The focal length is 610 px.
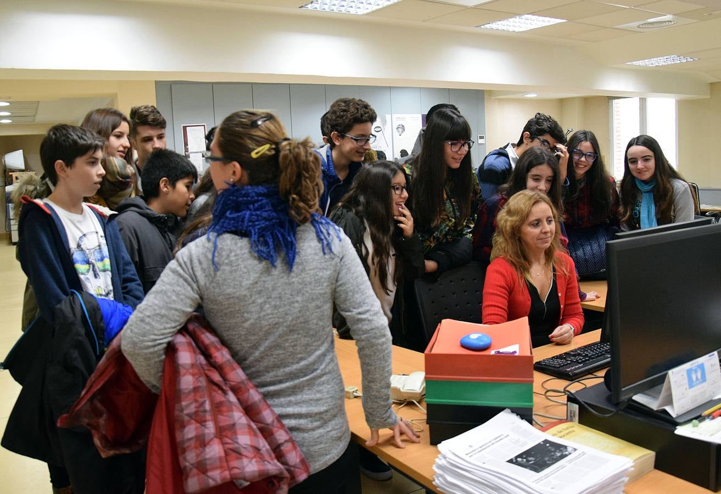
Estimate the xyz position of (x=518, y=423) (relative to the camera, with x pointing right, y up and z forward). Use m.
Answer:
(0.36, -0.40, 1.39)

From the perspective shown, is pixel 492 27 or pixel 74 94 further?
pixel 74 94

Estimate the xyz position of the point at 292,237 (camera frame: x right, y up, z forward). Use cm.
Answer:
(-14, 2, 125)

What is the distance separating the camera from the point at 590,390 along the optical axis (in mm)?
1531

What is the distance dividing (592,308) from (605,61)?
582 cm

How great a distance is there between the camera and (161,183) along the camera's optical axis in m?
2.38

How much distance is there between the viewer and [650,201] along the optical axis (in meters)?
3.38

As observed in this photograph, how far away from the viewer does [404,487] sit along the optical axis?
2598 millimetres

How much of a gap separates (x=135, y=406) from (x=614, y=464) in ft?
3.31

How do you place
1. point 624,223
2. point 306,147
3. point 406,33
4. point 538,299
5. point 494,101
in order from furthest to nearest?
point 494,101, point 406,33, point 624,223, point 538,299, point 306,147

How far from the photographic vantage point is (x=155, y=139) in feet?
9.14

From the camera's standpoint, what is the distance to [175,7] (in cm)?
443

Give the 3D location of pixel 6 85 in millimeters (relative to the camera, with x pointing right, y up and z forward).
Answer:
(-3871, 1764, 6625)

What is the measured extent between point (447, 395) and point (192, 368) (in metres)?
0.61

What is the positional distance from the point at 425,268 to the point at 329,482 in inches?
49.5

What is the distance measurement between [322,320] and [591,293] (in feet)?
6.79

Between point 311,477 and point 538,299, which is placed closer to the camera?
point 311,477

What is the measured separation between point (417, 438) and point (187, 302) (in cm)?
68

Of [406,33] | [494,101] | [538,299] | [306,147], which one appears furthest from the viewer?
[494,101]

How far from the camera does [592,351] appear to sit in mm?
2010

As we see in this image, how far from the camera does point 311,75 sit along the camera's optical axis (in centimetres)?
511

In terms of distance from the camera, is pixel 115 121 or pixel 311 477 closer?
pixel 311 477

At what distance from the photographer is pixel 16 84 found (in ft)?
21.8
